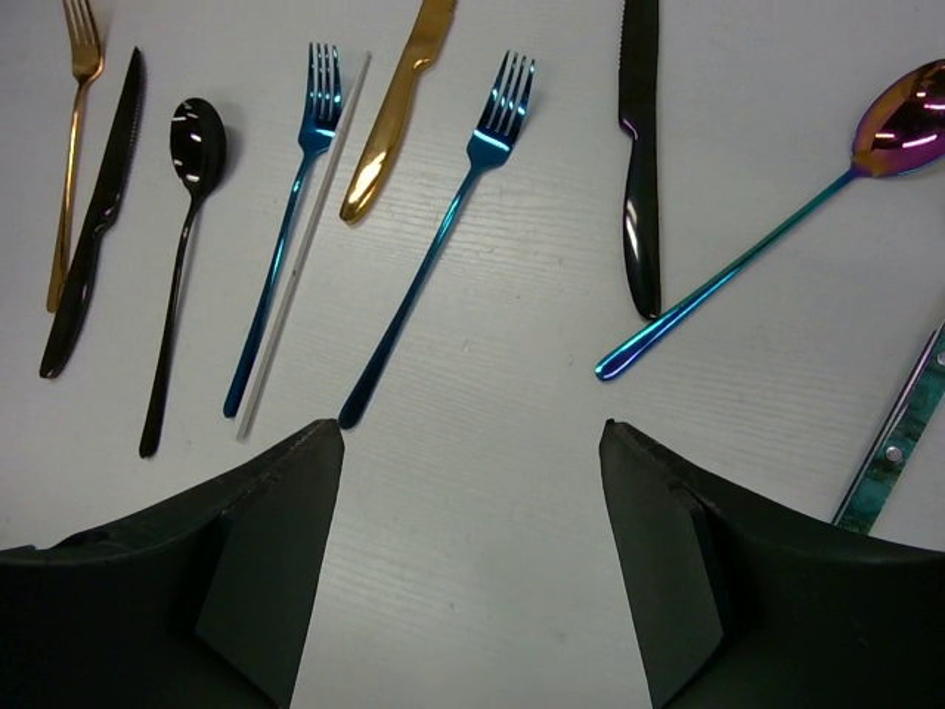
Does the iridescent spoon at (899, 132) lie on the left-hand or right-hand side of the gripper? right
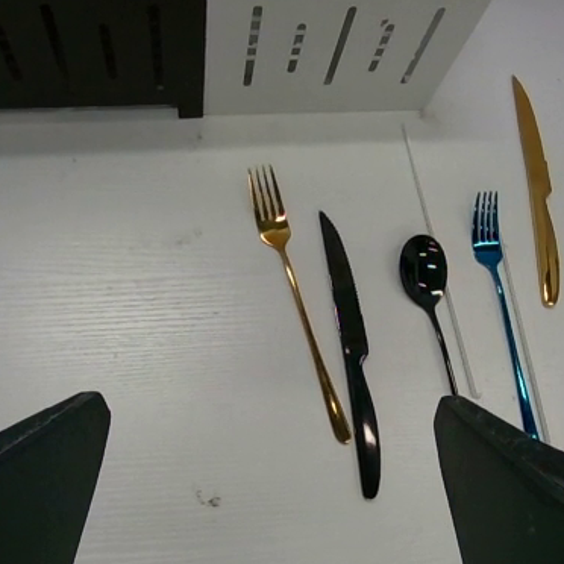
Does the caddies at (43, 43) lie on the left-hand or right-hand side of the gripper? left
